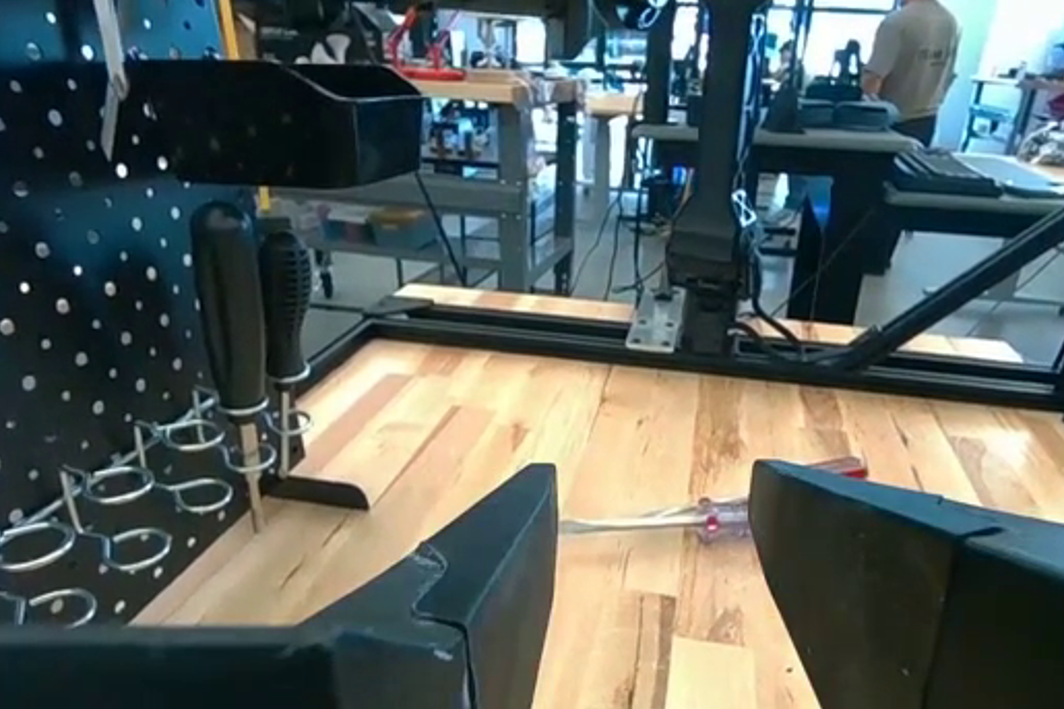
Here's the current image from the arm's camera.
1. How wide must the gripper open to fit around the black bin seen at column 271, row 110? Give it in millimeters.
Approximately 53 mm.
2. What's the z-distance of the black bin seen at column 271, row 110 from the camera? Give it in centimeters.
Looks like 29.3 cm.
